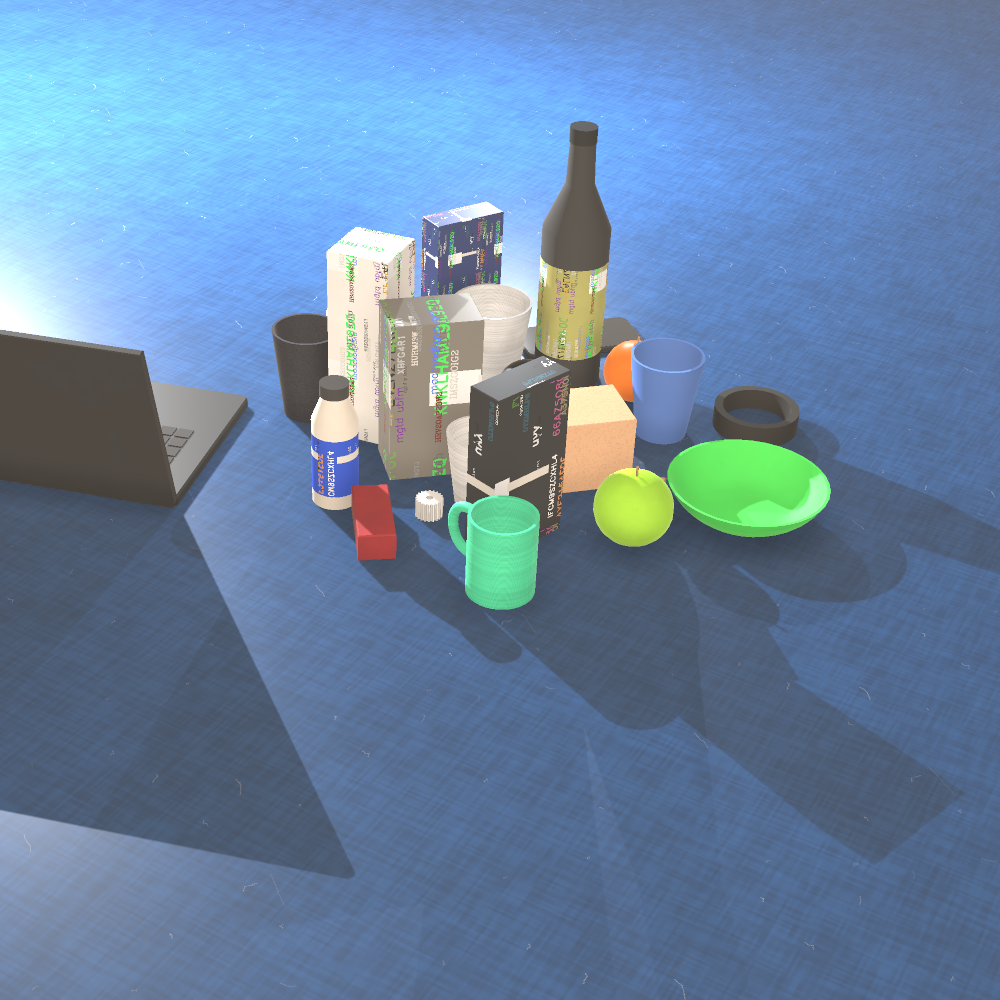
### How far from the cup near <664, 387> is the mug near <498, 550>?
0.35 m

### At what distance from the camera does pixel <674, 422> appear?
1.83 m

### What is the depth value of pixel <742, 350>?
2.04 m

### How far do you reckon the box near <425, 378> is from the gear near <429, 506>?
0.13 m

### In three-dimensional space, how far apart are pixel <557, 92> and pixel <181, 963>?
1.87 m

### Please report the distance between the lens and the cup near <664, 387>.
1.79 m

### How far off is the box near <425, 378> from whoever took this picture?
1.70 m

